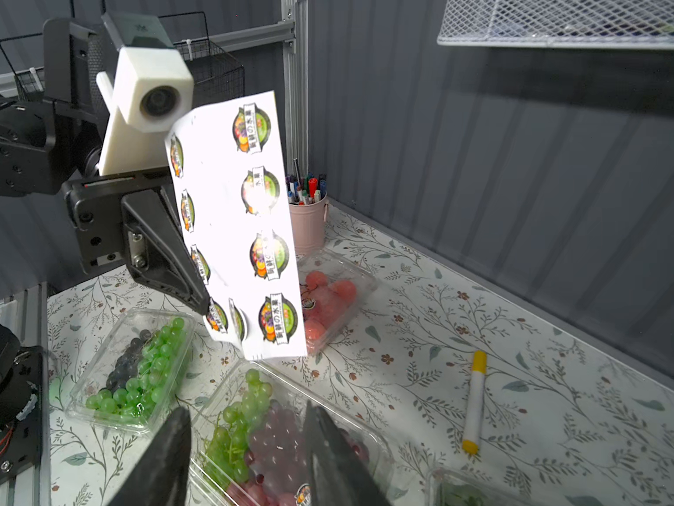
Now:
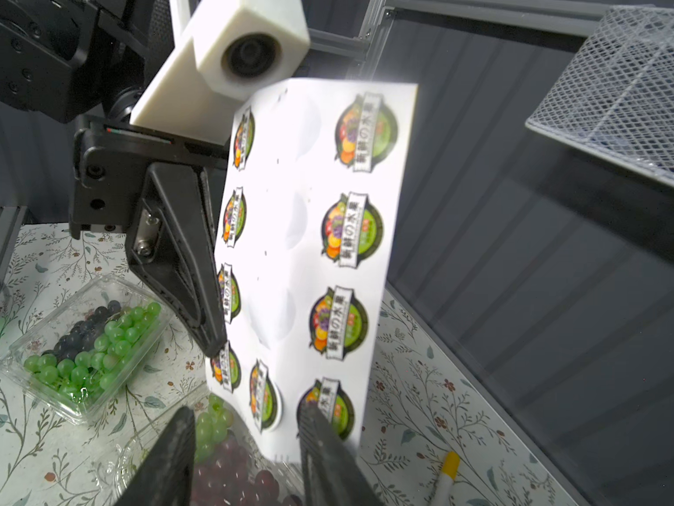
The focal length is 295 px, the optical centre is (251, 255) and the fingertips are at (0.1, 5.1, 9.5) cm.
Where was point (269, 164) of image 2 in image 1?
[198, 167]
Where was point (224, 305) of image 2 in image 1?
[201, 274]
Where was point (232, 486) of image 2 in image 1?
[284, 438]
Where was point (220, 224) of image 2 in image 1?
[181, 220]
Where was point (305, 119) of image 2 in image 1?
[211, 131]
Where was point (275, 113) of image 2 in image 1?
[191, 132]
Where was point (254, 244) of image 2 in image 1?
[204, 223]
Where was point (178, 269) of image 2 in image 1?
[169, 268]
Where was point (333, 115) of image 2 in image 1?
[228, 124]
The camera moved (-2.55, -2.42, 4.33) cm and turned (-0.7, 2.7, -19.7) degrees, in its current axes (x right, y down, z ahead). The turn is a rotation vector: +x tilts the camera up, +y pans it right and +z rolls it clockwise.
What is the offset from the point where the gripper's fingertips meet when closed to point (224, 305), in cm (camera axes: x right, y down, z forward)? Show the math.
Same point in image 1: (201, 274)
Lens distortion: small
Corrected for the turn = (201, 274) rotated by (0.7, -2.7, 19.7) degrees = (184, 250)
Shift in y = 250 - 305 = -55 px
Pixels from centre = 250 - 255 = -5 px
Depth = (focal length * move down - pixels from centre * move ahead) / shift = (295 * (-2.42) - (-5) * 4.33) / (-55) = (-713.9 - (-21.65)) / (-55) = -692.25 / (-55) = 12.6 cm
Right of the camera = (x - centre x) * depth / focal length = (224 - 251) * 12.6 / 295 = -1.2 cm
Down from the camera = (y - centre y) * depth / focal length = (305 - 255) * 12.6 / 295 = 2.1 cm
Offset = (right, down, depth) - fingertips = (-1.2, 2.1, 12.6) - (0.1, 5.1, 9.5) = (-1.3, -3.0, 3.1) cm
Between the fingers? no
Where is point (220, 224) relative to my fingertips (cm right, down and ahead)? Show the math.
Same point in image 1: (181, 220)
Lens distortion: small
Corrected for the turn = (181, 220) rotated by (0.7, -2.7, 19.7) degrees = (183, 192)
Shift in x = 183 - 220 = -37 px
Pixels from centre = 183 - 251 = -68 px
Depth = (focal length * move right - pixels from centre * move ahead) / shift = (295 * (-2.55) - (-68) * 4.33) / (-37) = (-752.25 - (-294.44)) / (-37) = -457.81 / (-37) = 12.4 cm
Right of the camera = (x - centre x) * depth / focal length = (220 - 251) * 12.4 / 295 = -1.3 cm
Down from the camera = (y - centre y) * depth / focal length = (224 - 255) * 12.4 / 295 = -1.3 cm
Offset = (right, down, depth) - fingertips = (-1.3, -1.3, 12.4) - (0.1, 5.1, 9.5) = (-1.4, -6.4, 2.9) cm
Between the fingers? no
